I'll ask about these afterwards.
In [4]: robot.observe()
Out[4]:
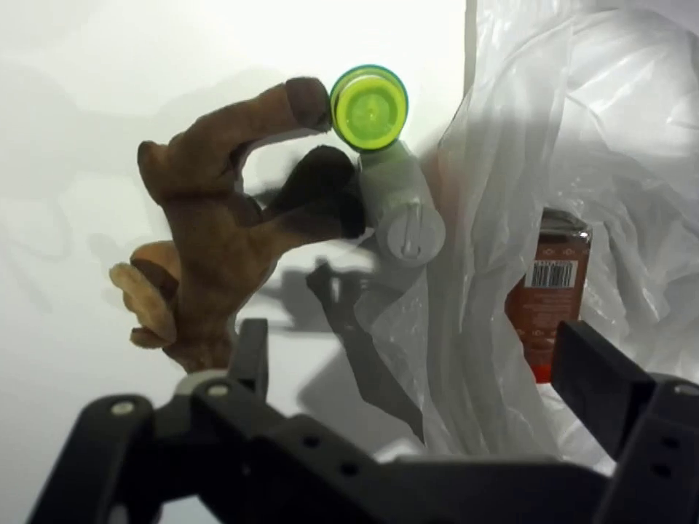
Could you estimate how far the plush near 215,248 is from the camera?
314 mm.

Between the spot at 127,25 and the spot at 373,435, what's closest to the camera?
The spot at 127,25.

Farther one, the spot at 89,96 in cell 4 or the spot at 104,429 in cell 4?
The spot at 89,96 in cell 4.

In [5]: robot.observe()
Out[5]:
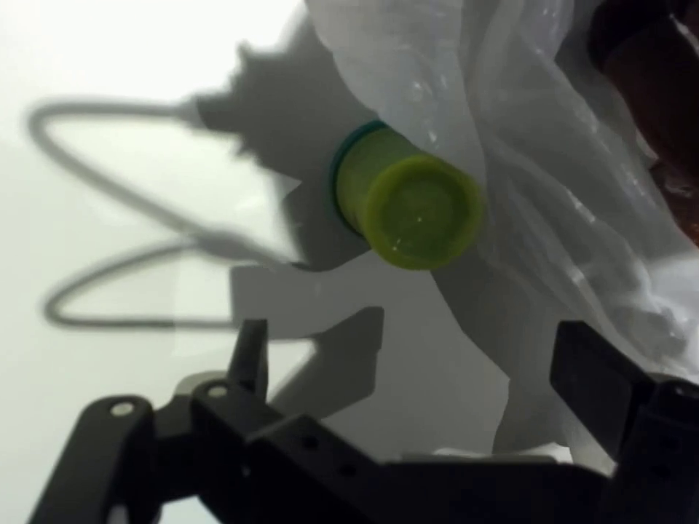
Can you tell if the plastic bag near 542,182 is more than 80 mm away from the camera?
Yes.

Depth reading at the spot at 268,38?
200 mm.

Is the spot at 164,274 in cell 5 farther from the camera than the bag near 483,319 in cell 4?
No.

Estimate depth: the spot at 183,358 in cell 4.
343 mm.

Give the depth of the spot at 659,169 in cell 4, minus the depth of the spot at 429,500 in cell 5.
266 mm.

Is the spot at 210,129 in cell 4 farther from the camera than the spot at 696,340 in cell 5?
Yes.

